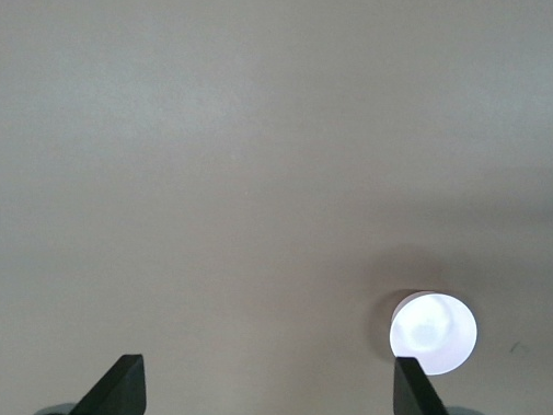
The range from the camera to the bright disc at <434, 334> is 60.1 centimetres.
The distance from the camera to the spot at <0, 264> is 63.2 centimetres.
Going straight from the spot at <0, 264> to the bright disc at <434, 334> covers 64.2 centimetres.
